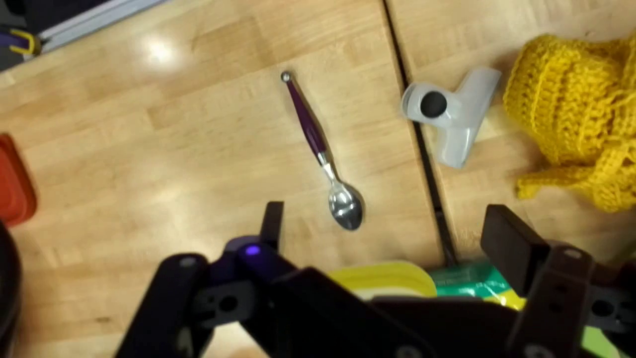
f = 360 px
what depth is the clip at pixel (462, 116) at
about 30.6 centimetres
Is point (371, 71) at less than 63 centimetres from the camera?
yes
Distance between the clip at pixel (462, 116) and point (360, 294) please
about 16.9 centimetres
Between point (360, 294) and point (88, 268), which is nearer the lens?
point (360, 294)
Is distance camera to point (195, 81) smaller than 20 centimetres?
no
